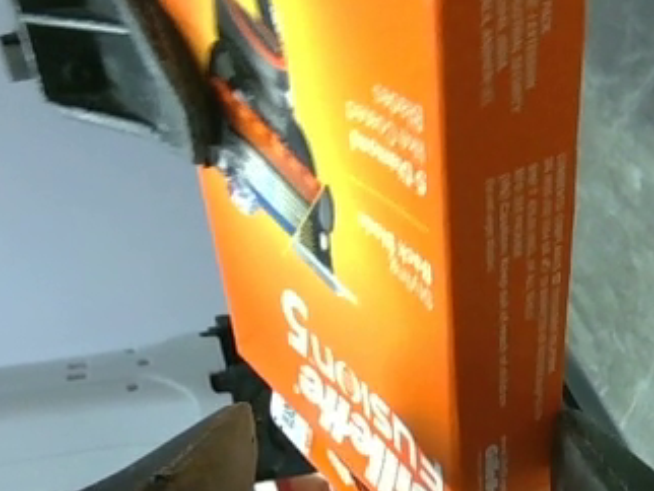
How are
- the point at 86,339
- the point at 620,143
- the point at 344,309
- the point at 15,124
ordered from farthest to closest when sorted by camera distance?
the point at 86,339 > the point at 15,124 > the point at 620,143 > the point at 344,309

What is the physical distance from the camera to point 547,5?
0.322 feet

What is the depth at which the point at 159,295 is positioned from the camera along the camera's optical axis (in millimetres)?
701

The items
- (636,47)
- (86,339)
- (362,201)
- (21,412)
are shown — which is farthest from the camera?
(86,339)

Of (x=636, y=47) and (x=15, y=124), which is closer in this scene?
(x=636, y=47)

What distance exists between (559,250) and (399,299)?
26 millimetres

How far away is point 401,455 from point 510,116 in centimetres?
7.0

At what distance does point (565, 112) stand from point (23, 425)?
1.039 ft

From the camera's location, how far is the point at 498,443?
0.411ft

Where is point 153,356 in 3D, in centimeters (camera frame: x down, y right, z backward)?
(5.4, -8.2, -39.2)

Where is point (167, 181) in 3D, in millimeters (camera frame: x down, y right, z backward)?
(-50, -126, -671)

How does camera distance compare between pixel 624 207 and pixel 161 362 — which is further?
pixel 161 362

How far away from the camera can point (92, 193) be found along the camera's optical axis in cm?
65.8

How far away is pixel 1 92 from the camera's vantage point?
24.65 inches

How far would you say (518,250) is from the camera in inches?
4.32

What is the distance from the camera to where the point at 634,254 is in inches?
10.95

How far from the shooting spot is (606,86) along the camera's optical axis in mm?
277

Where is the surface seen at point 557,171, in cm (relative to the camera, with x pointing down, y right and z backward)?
(-1.0, 3.1, -10.7)

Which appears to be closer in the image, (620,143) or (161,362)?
(620,143)

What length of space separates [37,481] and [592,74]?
294mm

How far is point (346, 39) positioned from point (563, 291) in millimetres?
48

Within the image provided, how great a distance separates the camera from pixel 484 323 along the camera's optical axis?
0.113 meters

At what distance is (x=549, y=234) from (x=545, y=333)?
17 mm
